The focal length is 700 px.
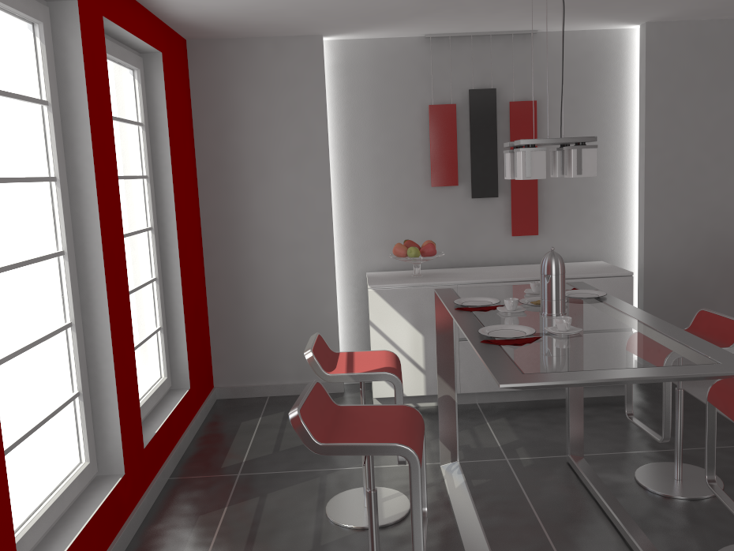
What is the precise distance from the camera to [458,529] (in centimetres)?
318

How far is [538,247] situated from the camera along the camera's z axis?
537cm

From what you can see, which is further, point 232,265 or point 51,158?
point 232,265

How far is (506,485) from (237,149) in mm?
2933

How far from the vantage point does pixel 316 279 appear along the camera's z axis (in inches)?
203

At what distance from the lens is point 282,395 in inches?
207

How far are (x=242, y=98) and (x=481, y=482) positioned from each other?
3056 millimetres

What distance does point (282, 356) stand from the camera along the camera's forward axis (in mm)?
5240

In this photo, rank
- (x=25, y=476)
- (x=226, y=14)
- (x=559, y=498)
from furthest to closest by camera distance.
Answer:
(x=226, y=14) → (x=559, y=498) → (x=25, y=476)

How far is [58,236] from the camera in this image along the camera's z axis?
295cm

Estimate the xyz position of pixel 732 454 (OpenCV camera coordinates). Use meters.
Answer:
(2.02, 0.99, 3.84)

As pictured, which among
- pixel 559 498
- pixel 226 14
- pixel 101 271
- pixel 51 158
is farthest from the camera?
pixel 226 14

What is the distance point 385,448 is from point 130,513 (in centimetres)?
164

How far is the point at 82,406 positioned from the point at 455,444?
6.23 feet

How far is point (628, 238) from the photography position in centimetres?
537

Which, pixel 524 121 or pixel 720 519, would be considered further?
pixel 524 121

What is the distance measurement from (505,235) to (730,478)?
238cm

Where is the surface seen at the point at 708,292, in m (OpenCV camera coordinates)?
(2.57, 0.13, 5.22)

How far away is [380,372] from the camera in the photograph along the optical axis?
314cm

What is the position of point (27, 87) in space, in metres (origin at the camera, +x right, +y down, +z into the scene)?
(-1.32, -0.73, 2.74)

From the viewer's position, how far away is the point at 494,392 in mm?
4873

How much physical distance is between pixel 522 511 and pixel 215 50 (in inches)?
142

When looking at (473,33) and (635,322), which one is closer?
(635,322)
